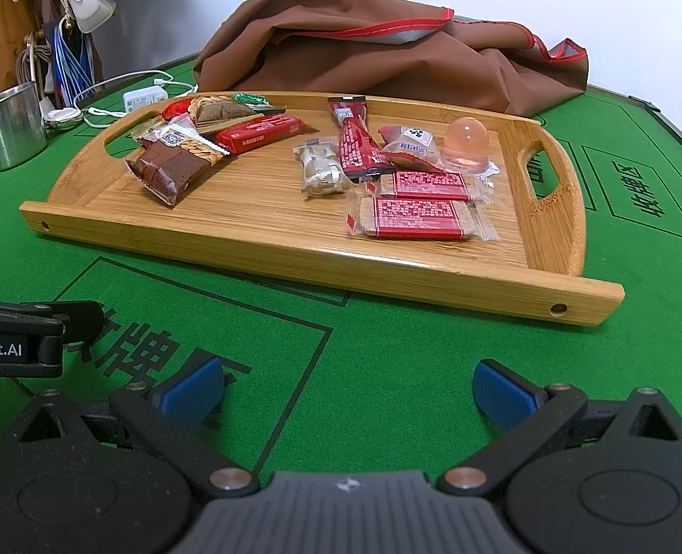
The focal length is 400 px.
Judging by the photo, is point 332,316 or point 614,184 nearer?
point 332,316

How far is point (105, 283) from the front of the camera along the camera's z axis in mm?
204

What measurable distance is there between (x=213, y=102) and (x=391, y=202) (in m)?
0.189

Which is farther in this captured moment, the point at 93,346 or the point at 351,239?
the point at 351,239

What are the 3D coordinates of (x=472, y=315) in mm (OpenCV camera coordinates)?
(63, 19, 186)

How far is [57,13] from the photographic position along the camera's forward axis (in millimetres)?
648

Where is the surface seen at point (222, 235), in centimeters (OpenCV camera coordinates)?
(-5.8, -2.0, 18.9)

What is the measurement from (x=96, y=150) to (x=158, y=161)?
83 millimetres

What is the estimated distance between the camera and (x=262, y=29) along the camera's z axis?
338 mm

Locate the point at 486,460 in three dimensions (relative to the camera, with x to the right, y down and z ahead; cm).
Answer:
(2.5, 3.2, 6.2)

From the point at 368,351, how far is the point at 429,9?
1.379 ft

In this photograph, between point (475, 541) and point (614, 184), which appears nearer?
point (475, 541)

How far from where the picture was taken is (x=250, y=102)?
33.2cm

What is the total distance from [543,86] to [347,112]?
0.324 metres

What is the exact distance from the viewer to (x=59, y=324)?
9.9 cm

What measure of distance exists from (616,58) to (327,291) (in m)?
0.812

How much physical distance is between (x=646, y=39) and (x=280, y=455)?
0.919 meters

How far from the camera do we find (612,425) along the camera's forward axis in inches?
2.57

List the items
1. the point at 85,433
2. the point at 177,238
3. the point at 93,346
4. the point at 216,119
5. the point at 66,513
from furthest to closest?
1. the point at 216,119
2. the point at 177,238
3. the point at 93,346
4. the point at 85,433
5. the point at 66,513

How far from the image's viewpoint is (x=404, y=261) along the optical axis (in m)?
0.173

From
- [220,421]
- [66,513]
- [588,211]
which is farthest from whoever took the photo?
[588,211]

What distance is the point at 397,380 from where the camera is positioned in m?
0.160

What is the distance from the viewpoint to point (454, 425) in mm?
143
